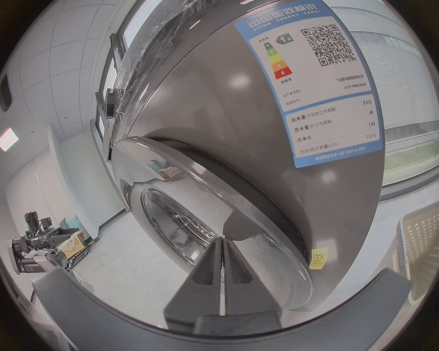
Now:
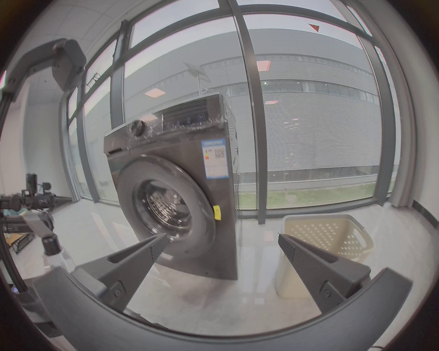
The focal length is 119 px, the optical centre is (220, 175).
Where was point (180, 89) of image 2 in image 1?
hidden
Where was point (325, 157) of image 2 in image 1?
out of view
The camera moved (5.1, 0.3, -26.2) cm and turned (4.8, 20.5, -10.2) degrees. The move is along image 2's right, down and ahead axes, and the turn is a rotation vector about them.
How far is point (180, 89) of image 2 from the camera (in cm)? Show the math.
Same point in image 1: hidden, so can't triangulate
Estimated depth ≈ 88.7 cm
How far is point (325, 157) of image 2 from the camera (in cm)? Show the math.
Same point in image 1: out of view, so can't triangulate
Estimated depth ≈ 78.0 cm
